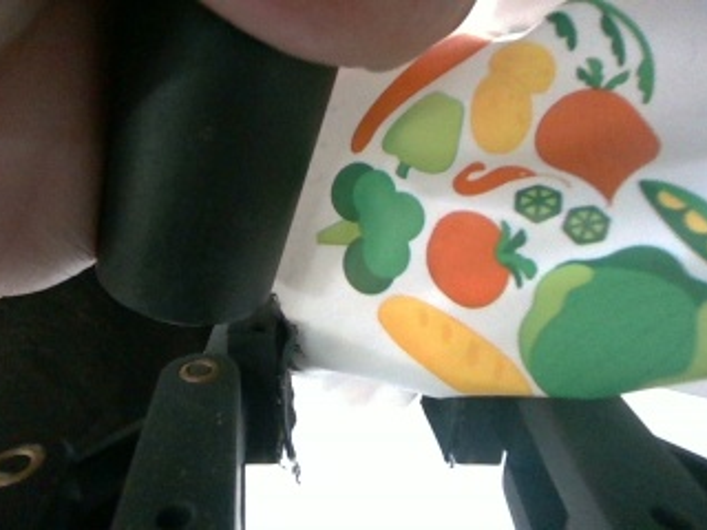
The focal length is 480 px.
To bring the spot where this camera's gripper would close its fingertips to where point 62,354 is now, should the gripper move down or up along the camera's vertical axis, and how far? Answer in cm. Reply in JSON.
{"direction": "down", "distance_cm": 16.0}

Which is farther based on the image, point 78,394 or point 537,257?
point 78,394

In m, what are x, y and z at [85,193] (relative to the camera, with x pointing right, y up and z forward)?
(-0.044, 0.012, 0.075)

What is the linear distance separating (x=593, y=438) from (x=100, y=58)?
0.085 metres

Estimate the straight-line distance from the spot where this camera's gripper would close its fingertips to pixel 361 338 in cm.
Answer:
3.1

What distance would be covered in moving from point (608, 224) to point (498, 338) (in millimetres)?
22

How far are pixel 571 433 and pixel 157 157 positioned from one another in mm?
69

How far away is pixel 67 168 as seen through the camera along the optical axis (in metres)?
0.070

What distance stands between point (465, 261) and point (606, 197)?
0.067 ft

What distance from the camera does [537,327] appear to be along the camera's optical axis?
0.232 ft

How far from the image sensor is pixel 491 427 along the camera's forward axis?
7.9 centimetres

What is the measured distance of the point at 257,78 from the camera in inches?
2.58

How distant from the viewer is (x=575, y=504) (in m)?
0.057

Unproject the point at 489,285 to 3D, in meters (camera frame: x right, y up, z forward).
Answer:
(0.020, -0.003, 0.073)

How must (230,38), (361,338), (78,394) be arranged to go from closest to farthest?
(230,38)
(361,338)
(78,394)

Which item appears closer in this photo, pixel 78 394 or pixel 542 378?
pixel 542 378

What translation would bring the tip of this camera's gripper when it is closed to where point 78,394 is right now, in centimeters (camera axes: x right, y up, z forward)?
(-51.0, -23.4, 73.5)

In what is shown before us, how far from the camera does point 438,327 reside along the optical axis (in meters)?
0.076

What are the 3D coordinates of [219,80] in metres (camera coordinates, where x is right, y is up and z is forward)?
(-0.018, 0.025, 0.064)

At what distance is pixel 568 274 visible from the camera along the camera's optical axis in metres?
0.069

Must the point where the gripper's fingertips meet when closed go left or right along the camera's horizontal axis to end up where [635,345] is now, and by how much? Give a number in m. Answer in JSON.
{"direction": "right", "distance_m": 0.039}

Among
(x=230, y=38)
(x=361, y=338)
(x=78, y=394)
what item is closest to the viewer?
(x=230, y=38)

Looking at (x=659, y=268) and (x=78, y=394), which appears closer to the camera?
(x=659, y=268)

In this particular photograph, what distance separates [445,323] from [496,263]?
12mm

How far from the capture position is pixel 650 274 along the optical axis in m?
0.066

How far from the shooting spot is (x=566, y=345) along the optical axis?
7.0 cm

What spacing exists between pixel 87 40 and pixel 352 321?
5.9 centimetres
